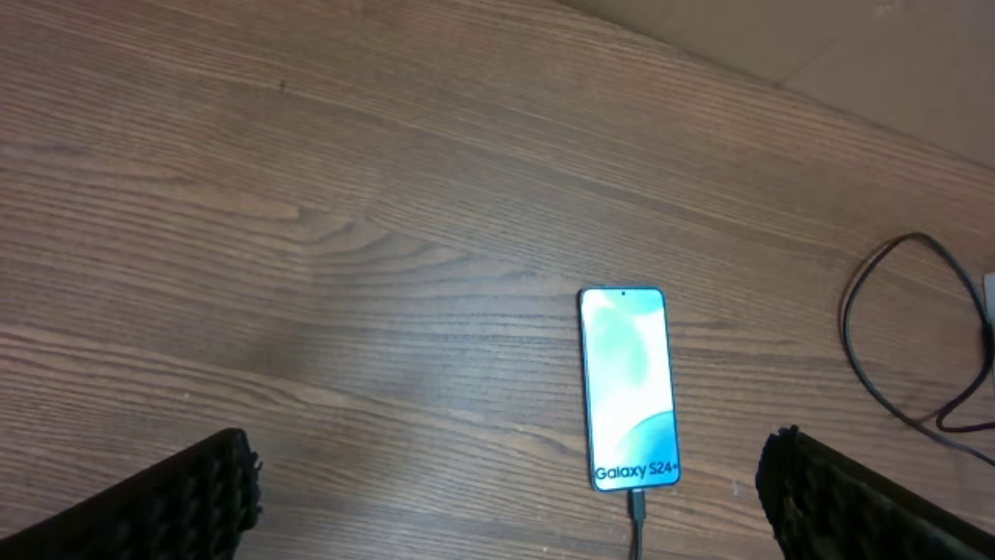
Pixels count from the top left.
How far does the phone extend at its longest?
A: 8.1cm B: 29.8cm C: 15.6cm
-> C
